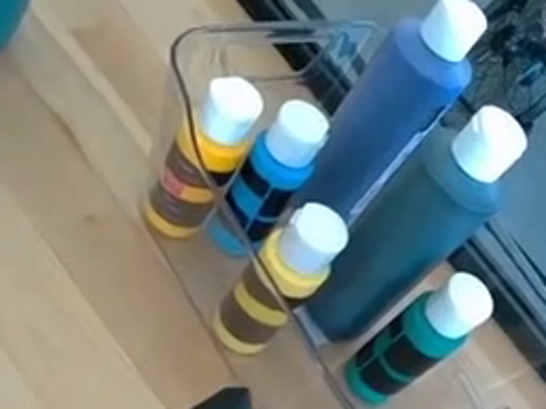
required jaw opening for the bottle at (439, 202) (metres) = 0.043
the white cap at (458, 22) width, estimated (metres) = 0.028
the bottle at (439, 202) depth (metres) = 0.319
